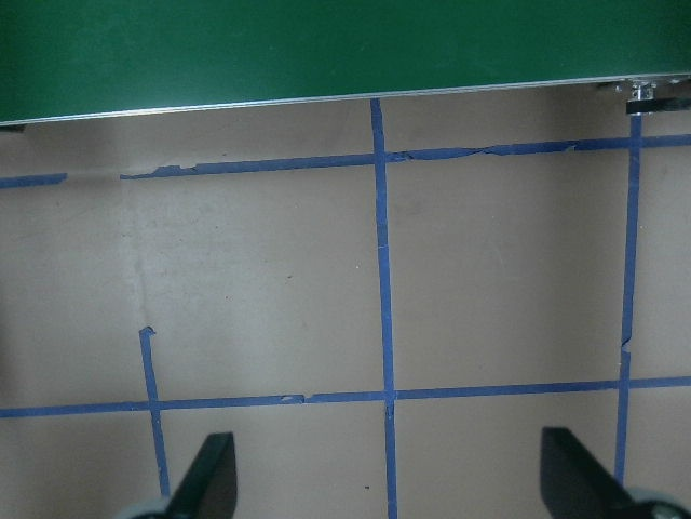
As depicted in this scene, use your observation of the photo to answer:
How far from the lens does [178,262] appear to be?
49.5cm

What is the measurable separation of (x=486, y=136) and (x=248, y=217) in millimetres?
238

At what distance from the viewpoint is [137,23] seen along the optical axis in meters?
0.390

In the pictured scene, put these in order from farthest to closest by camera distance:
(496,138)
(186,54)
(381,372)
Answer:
(381,372), (496,138), (186,54)

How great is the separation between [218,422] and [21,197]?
298 mm

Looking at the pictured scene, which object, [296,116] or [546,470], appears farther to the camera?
[296,116]

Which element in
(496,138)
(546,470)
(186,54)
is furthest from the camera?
(496,138)

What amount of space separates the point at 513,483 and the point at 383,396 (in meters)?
0.170

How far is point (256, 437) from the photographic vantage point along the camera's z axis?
0.527m

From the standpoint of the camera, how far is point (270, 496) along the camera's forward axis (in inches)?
21.24

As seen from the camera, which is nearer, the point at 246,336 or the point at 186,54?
the point at 186,54

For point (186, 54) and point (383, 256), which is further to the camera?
point (383, 256)

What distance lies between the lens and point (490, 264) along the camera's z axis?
489 mm

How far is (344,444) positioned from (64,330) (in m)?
0.313

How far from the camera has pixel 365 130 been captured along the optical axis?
1.536 ft

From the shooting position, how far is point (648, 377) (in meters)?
0.506

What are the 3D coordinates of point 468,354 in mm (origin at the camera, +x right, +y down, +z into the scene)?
(120, 96, 506)

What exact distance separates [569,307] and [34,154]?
0.542 metres

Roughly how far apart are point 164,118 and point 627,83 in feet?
1.363

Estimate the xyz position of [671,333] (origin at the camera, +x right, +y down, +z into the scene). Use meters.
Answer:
(0.321, 0.075, 0.497)

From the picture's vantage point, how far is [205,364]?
1.686ft

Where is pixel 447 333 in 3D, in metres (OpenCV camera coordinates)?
(0.098, 0.075, 0.502)

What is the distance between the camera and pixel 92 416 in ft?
1.730
